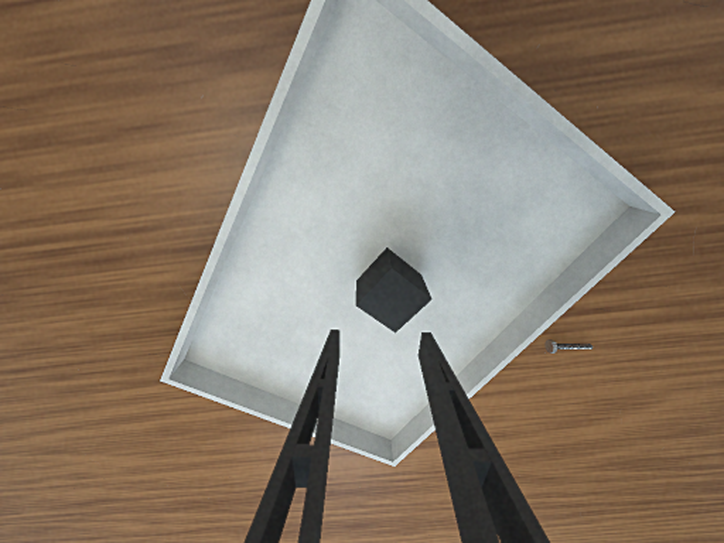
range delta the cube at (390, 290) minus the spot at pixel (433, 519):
-17.4 cm.
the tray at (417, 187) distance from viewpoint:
15.8 cm.
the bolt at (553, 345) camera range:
20.3 cm.
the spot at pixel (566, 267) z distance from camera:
18.1 cm.
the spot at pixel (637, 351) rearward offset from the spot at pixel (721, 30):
8.5 cm.
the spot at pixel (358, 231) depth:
16.9 cm.
